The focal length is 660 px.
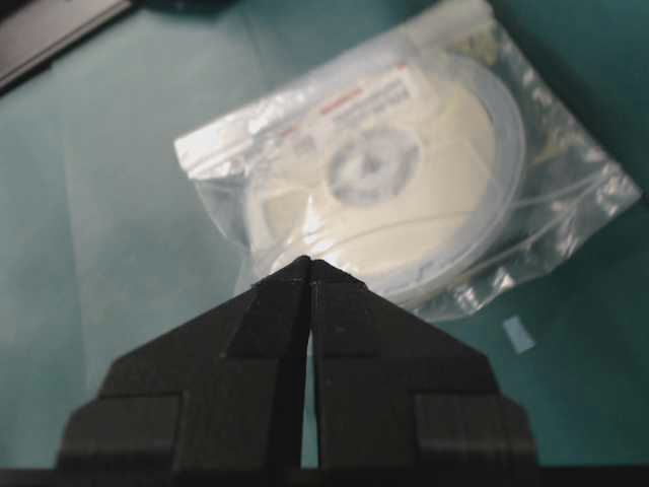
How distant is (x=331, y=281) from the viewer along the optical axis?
0.13m

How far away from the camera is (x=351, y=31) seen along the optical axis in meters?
0.45

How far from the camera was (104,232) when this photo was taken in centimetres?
46.8

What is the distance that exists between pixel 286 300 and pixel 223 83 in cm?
39.3

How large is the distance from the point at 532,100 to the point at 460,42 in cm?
6.6

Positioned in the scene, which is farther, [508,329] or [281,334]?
[508,329]

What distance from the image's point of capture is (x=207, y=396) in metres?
0.08

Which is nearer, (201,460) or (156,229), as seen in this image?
(201,460)

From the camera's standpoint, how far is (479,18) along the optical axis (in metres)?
0.40

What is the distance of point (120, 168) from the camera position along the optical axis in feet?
1.61

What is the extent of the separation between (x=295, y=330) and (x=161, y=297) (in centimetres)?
32.0

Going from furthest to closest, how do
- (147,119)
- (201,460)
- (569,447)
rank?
(147,119) → (569,447) → (201,460)

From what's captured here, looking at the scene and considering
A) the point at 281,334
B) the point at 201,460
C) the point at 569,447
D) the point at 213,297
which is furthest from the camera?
the point at 213,297

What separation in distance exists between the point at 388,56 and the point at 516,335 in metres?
0.20

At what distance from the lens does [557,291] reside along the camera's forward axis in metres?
0.31

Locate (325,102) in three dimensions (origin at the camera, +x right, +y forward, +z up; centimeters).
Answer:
(0.3, 42.5, 9.6)

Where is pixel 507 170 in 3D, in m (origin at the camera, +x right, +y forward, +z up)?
(0.098, 0.347, 0.043)

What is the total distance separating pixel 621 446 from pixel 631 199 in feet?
0.38

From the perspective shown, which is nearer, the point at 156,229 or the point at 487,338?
the point at 487,338

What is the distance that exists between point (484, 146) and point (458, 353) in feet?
0.95

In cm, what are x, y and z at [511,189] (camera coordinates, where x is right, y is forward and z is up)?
(9.9, 34.2, 3.3)

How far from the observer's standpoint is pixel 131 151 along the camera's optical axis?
19.49 inches

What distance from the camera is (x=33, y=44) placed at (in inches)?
24.51
